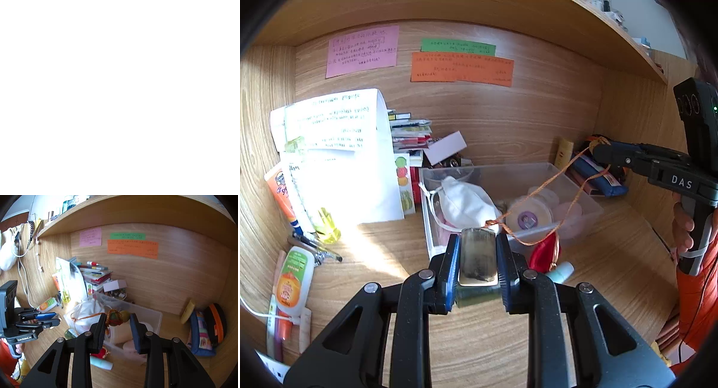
The distance between the lens and the desk seen at (383,263) is 9 in.
The scene depth at the red pouch seen at (544,254) is 7 in.
The white pouch seen at (464,203) has a depth from the camera of 8 in.
Measured from the camera, the point at (555,83) is 14 in away.
The scene depth at the point at (361,197) is 10 in.
The actual distance between the pale teal tube seen at (562,270) and the desk seen at (383,263) is close to 10 in.
The pale teal tube seen at (562,270) is at a depth of 9 in.
